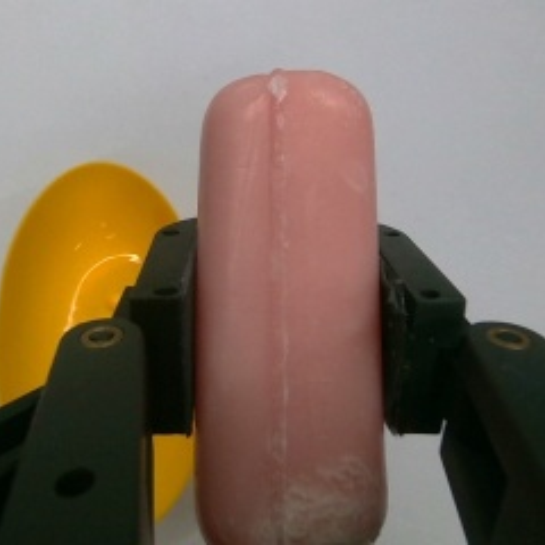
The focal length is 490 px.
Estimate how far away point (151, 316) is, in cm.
7.9
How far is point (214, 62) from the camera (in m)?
0.269
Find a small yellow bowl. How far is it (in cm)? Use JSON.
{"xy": [96, 216], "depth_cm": 19.4}
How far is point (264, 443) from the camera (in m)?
0.076
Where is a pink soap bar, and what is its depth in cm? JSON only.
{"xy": [289, 466], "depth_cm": 7.5}
